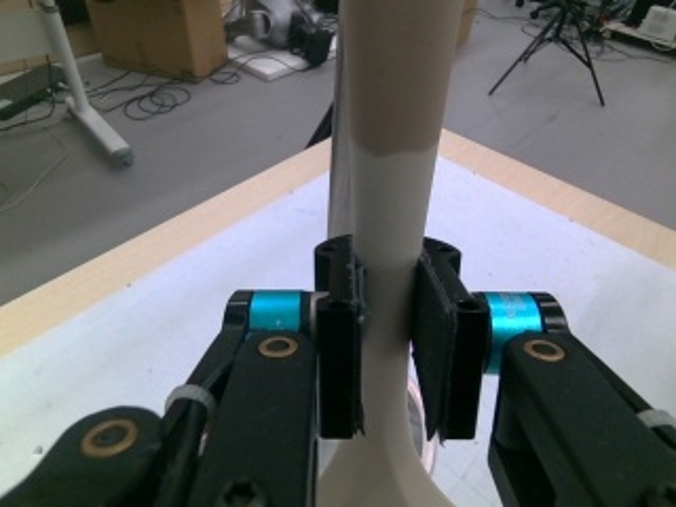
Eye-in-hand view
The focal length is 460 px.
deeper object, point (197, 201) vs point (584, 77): point (584, 77)
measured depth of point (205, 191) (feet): 5.1
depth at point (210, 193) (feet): 5.1
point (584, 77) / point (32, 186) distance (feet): 8.8
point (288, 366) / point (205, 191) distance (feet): 5.1
